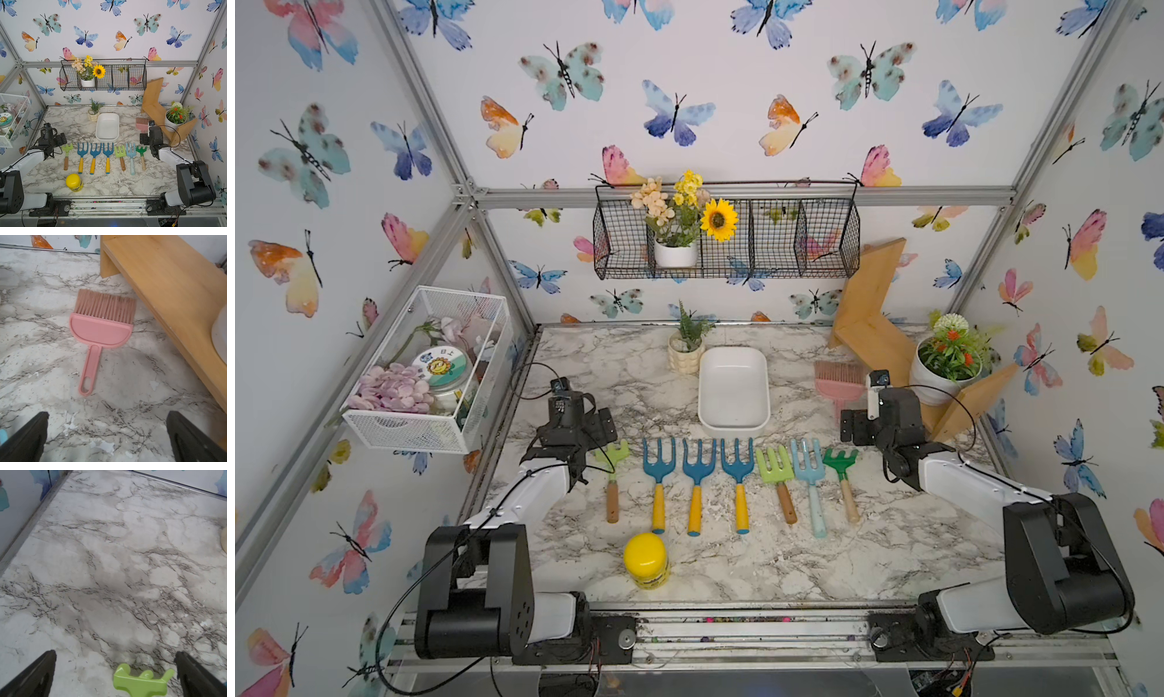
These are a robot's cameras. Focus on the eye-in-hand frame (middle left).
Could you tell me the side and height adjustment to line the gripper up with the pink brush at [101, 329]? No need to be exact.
Left by 1 cm; up by 1 cm.
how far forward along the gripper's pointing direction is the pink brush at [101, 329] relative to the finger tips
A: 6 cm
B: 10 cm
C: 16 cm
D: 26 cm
C
